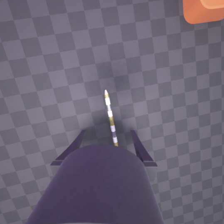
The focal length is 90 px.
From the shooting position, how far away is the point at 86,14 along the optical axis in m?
0.151

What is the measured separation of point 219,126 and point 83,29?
33.3cm

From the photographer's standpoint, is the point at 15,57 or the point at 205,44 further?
the point at 205,44

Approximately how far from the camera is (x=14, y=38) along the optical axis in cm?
14.7

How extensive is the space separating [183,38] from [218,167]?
0.975ft

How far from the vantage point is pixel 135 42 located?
0.162 meters

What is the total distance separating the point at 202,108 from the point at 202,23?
0.158 meters

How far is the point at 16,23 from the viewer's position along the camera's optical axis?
0.145 m

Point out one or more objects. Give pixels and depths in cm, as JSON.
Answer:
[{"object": "pencil", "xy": [110, 118], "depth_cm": 17.0}]

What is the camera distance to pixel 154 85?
6.91 inches

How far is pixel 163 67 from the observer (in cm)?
17.2

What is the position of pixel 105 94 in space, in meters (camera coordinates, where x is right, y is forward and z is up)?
(-0.010, 0.163, 0.031)

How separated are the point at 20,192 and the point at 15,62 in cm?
24.1

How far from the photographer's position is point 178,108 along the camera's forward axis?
0.186m

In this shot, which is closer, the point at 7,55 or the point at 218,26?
the point at 7,55

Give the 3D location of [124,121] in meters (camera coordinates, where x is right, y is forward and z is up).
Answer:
(0.026, 0.180, -0.018)

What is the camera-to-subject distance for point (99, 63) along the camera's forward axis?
6.39 inches

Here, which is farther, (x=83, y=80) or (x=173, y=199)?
(x=173, y=199)
